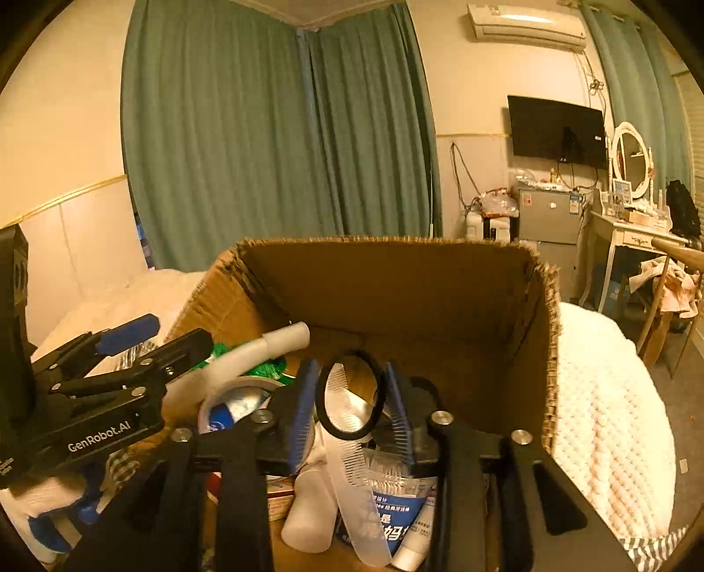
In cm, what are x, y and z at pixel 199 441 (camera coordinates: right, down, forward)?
(-4.9, 4.7, 6.8)

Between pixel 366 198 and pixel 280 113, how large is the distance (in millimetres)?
967

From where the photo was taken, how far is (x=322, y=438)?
0.17 m

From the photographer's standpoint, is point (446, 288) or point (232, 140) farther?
point (232, 140)

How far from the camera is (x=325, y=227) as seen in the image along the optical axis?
2.20 metres

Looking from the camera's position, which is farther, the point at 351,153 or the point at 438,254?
the point at 351,153

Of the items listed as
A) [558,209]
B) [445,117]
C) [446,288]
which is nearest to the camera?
[446,288]

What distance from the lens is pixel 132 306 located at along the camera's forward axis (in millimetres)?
562

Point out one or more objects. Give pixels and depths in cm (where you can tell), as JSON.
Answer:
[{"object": "blue packet", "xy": [387, 515], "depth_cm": 13.4}, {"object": "wall television", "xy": [557, 130], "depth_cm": 112.9}, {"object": "cream quilted blanket", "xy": [612, 414]}, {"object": "black hair tie", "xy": [350, 396]}, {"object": "cardboard box", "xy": [462, 282], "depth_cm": 20.0}, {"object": "clear comb", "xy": [352, 462]}]

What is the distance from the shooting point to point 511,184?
4.916ft

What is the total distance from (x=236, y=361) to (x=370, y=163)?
2.11 metres

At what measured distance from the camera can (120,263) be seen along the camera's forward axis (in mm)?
785

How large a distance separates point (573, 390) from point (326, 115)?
7.750 ft

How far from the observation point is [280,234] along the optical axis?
1741mm

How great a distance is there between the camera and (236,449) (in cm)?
6.5

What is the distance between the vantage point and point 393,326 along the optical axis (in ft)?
0.92

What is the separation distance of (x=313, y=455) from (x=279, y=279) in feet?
0.57

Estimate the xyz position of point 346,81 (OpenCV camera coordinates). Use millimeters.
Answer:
(-48, -1732, 1704)
